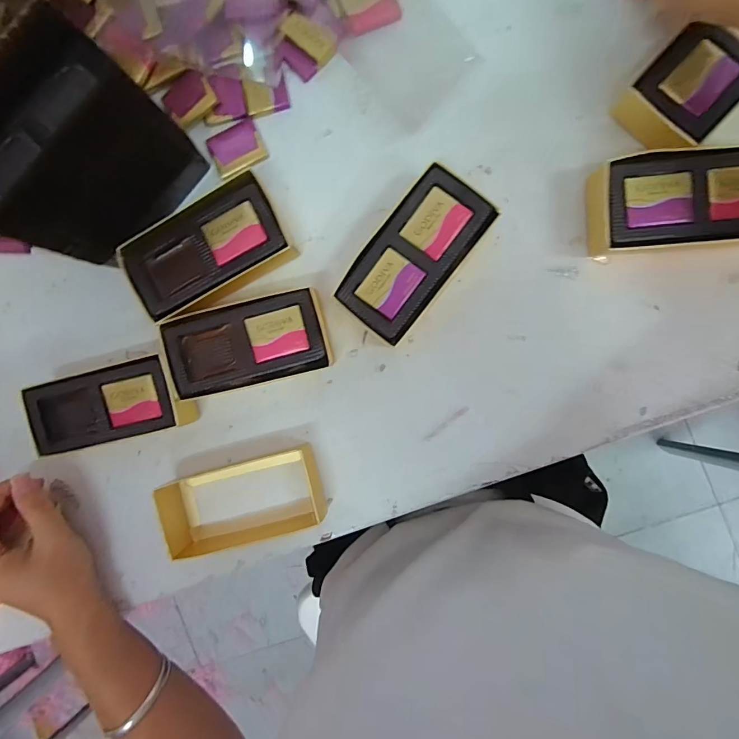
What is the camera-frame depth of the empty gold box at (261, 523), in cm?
31.6
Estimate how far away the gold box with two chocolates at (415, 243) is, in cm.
29.4
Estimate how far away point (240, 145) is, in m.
0.312
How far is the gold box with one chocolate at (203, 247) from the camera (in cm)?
30.7
